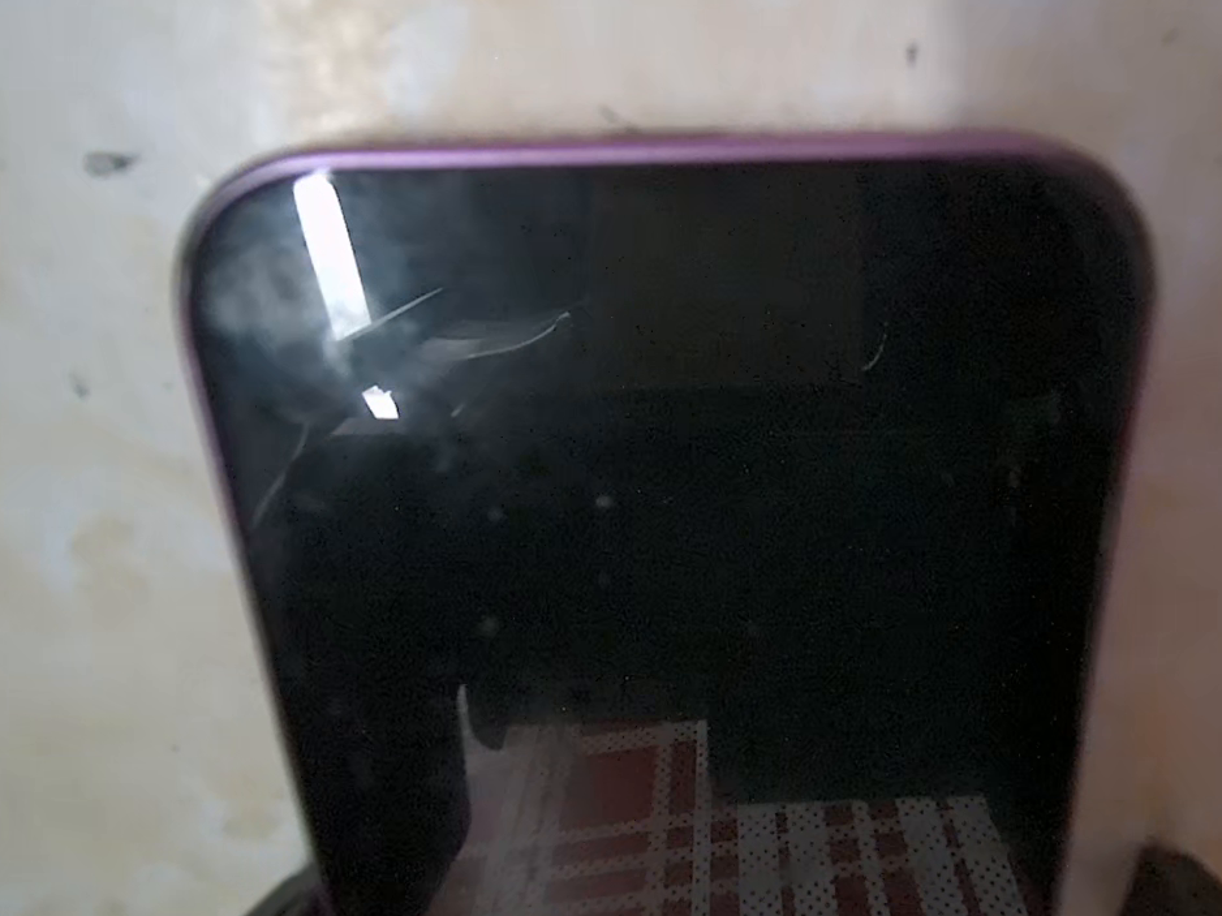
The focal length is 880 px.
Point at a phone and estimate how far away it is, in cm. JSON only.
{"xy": [670, 425], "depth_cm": 7.2}
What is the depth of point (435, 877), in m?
0.091
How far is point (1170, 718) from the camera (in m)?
0.092
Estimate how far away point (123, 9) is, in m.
0.065
